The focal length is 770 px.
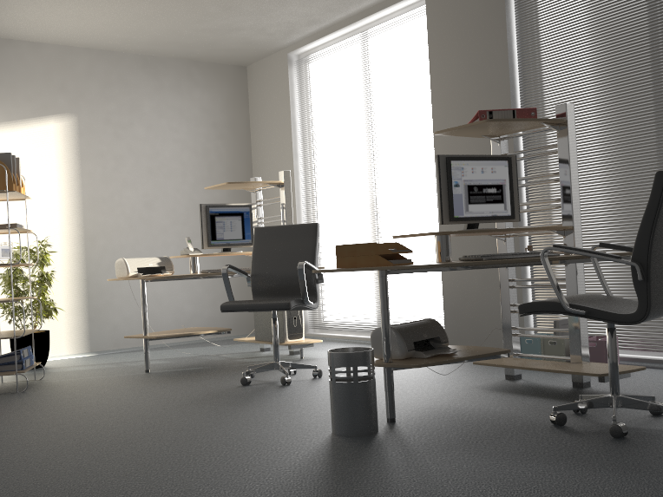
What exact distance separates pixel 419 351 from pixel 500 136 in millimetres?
1613

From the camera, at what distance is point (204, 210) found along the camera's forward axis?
635 centimetres

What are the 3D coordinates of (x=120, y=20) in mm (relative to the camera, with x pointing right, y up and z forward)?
(-1855, 2004, 6699)

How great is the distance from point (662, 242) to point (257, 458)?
1.84 m

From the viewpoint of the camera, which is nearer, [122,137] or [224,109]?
[122,137]

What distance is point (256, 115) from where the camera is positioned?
8.41 meters

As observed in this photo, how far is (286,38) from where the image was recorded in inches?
299

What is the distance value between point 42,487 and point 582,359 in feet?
9.40

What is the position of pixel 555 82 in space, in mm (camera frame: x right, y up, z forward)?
(1556, 1151, 5431)

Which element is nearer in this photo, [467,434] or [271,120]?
[467,434]

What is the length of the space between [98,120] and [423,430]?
17.3ft

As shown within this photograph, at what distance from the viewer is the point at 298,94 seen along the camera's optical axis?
795 cm

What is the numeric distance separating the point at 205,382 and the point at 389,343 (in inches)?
77.1

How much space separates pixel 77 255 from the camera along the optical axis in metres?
7.28

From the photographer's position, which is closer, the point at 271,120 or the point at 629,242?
the point at 629,242

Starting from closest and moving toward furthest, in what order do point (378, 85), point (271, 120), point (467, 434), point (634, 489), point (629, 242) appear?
point (634, 489) → point (467, 434) → point (629, 242) → point (378, 85) → point (271, 120)

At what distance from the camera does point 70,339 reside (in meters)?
7.19

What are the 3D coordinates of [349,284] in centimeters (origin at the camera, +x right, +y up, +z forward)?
(17, -34, 733)

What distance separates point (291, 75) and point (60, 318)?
10.9 feet

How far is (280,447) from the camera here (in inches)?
127

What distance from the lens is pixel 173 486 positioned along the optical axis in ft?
8.90

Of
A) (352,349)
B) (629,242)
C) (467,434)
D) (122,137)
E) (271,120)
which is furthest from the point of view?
(271,120)

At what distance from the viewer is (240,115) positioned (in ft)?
27.7
